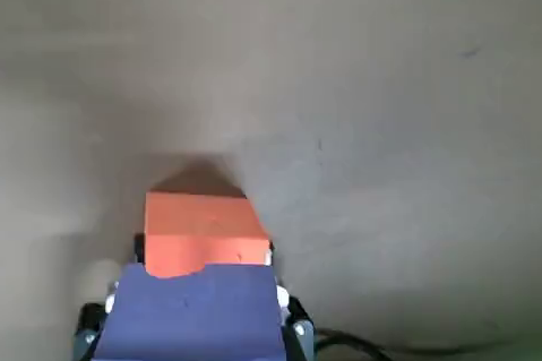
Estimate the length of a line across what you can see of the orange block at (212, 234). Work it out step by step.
Actual size: about 5.5 cm
Endpoints: (145, 234), (266, 234)
Size in the image = 266 - 145 = 121 px
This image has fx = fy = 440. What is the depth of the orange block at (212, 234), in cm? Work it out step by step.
Distance = focal length * actual size / size in the image = 440 * 5.5 / 121 = 20.0 cm
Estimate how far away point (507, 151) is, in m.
0.28
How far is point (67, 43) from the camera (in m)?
0.23
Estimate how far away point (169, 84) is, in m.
0.24
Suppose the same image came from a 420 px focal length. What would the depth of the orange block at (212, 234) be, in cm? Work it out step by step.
Distance = focal length * actual size / size in the image = 420 * 5.5 / 121 = 19.1 cm
